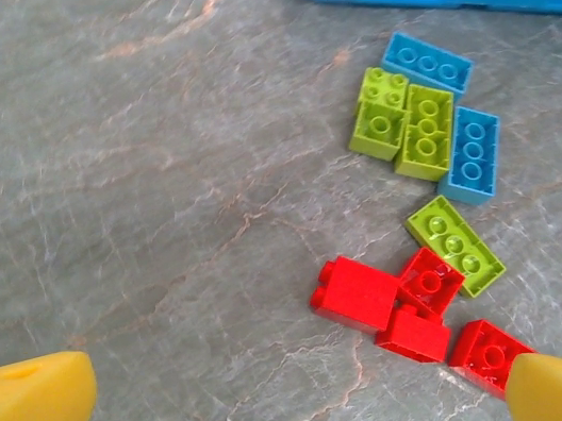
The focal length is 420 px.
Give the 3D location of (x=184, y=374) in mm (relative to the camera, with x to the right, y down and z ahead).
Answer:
(-55, 95, 240)

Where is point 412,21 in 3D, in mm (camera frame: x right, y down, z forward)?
(110, -158, 347)

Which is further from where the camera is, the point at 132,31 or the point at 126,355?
the point at 132,31

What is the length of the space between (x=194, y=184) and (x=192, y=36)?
0.125 m

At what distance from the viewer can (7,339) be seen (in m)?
0.241

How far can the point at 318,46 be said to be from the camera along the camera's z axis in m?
0.331

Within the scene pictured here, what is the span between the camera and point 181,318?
9.88 inches

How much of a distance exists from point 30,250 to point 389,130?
241 mm

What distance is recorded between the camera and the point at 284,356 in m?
0.247

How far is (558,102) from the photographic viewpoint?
1.080ft

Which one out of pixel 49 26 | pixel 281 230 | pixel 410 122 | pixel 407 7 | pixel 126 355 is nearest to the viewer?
pixel 126 355

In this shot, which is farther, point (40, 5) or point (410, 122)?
point (40, 5)

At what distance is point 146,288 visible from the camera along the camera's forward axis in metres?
0.256

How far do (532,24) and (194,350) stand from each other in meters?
0.380

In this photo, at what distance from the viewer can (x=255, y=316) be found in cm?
25.4

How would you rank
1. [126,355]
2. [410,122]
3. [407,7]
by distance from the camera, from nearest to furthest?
1. [126,355]
2. [410,122]
3. [407,7]

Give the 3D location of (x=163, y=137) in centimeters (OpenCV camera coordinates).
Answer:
(-8.1, -5.0, 29.3)

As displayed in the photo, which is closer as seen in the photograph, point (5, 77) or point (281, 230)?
point (281, 230)

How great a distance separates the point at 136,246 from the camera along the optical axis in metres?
0.265

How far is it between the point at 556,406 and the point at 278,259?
7.86 inches

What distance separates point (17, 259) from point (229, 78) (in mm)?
186

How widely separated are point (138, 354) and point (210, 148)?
140mm

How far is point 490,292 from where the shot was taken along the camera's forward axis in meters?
0.269
